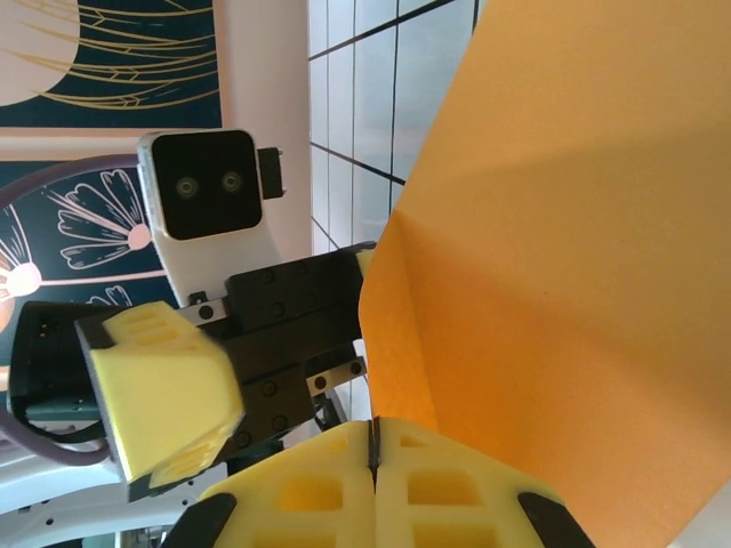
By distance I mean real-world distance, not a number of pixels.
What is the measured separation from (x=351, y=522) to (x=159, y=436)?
0.069 meters

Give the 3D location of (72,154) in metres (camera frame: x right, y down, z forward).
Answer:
(-0.401, -0.170, 0.612)

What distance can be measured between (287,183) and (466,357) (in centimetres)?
58.0

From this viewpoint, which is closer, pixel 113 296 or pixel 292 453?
pixel 292 453

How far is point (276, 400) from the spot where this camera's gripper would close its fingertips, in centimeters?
8.8

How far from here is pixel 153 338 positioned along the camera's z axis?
0.118m

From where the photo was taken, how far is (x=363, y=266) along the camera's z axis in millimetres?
193

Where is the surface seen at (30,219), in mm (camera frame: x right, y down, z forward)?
(-468, -83, 624)

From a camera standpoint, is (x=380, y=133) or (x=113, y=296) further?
(x=113, y=296)

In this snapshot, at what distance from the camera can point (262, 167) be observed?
19.2cm

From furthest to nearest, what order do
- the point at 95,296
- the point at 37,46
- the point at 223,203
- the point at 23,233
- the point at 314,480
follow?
the point at 95,296
the point at 23,233
the point at 37,46
the point at 223,203
the point at 314,480

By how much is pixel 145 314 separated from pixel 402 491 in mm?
104

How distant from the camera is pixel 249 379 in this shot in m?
0.170

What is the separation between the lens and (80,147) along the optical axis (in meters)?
0.613

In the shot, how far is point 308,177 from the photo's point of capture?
656mm

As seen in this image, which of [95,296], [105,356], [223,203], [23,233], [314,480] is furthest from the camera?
[95,296]

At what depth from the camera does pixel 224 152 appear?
17.6cm

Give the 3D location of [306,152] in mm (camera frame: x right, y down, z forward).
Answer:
(-83, -179, 638)

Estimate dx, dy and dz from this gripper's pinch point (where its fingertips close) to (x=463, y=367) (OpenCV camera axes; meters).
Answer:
(0.035, -0.001, 0.076)

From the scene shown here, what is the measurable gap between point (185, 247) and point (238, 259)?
0.021 m

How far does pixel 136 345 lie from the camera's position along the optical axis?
0.373ft

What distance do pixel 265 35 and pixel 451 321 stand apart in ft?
1.975

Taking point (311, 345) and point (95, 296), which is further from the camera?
point (95, 296)

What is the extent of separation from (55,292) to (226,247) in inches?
24.80

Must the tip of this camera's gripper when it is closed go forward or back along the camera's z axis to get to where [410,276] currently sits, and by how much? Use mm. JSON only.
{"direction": "forward", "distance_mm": 88}

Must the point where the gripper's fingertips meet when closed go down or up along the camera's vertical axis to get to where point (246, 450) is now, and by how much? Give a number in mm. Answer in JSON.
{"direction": "down", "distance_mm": 29}

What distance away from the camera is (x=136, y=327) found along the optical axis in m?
0.127
